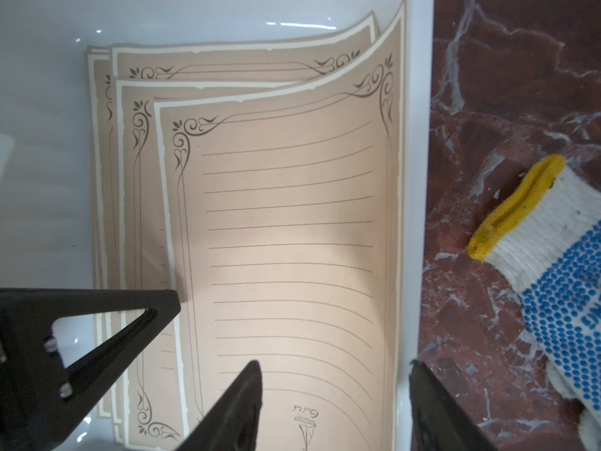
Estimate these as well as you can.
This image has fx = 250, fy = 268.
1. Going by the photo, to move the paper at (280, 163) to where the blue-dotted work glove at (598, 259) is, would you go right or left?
Right
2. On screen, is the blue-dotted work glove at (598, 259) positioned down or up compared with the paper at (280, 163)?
Down
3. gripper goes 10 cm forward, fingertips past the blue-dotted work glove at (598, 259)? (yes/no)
Yes
